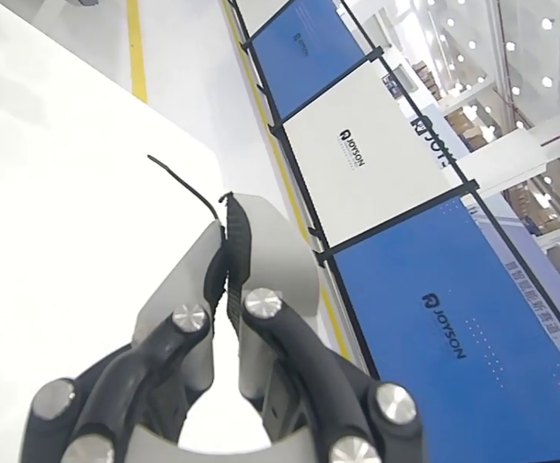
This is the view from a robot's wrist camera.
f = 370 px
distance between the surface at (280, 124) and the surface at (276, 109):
19 centimeters
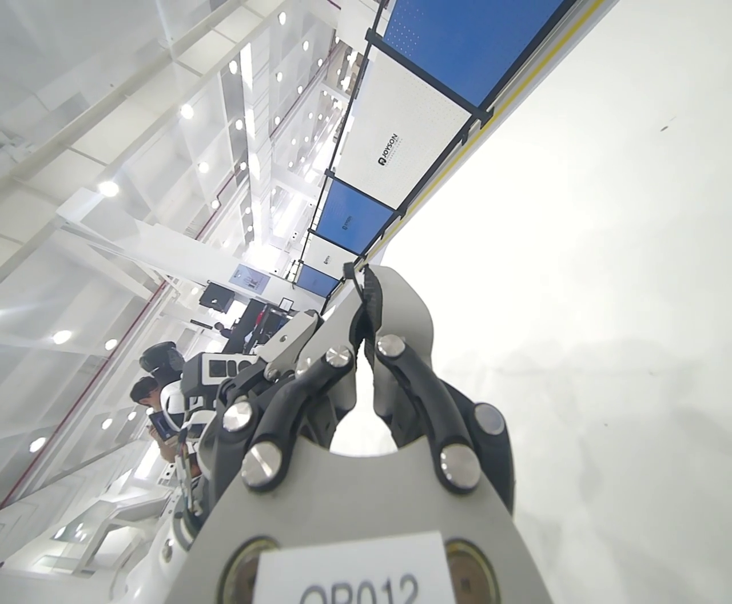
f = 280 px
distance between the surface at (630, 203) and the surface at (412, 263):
32 centimeters
